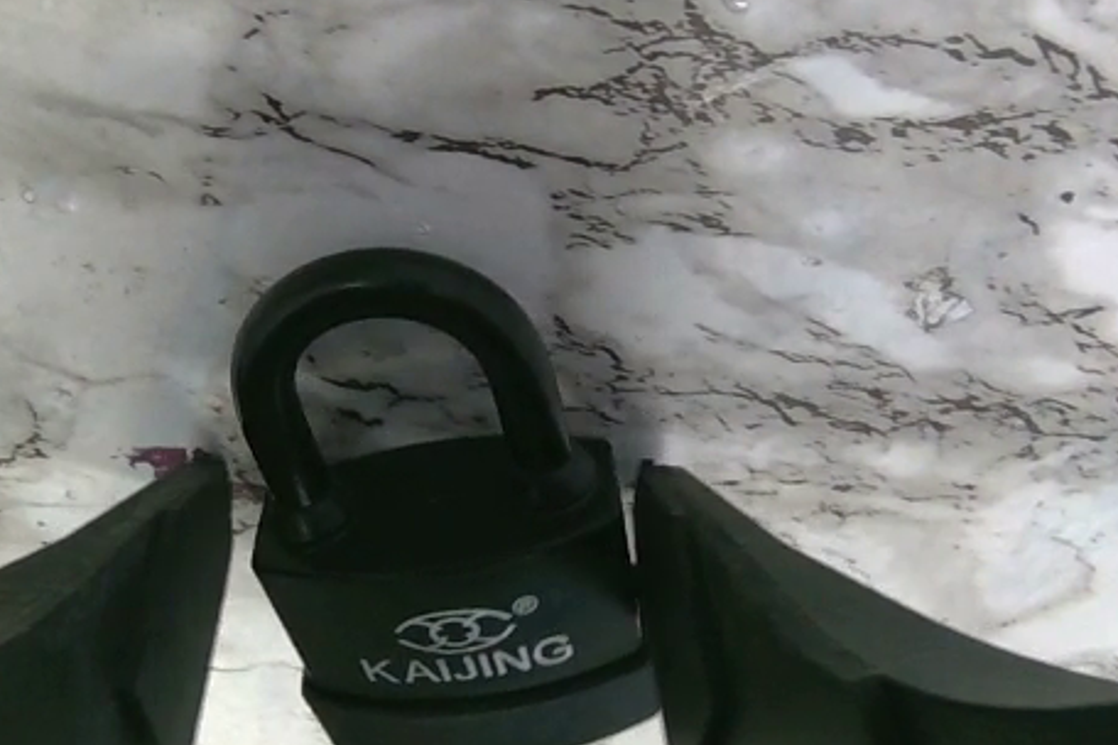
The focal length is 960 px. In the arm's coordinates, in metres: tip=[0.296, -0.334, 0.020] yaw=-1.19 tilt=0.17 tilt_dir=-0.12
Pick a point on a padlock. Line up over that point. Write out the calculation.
Padlock: at (449, 574)
Spot straight below the gripper: (433, 486)
Gap right in the picture ≈ 0.001 m
Gap up in the picture ≈ 0.008 m (measured parallel to the ground, though from here the point appears below the landing spot)
Picture right, in the arm's axes = (cos(yaw), sin(yaw)) = (cos(-1.19), sin(-1.19)) = (0.372, -0.928)
Picture up, in the arm's axes = (-sin(yaw), cos(yaw)) = (0.928, 0.372)
Move = gap right * picture right + gap up * picture up = 0.001 * (0.372, -0.928) + 0.008 * (0.928, 0.372) = (0.008, 0.002) m
Goal = tip + move = (0.296, -0.334) + (0.008, 0.002) = (0.304, -0.332) m
Length of the move = sqrt(0.008^2 + 0.002^2) = 0.008 m
Lined up already (within 0.02 m)? 0.008 < 0.02, so yes
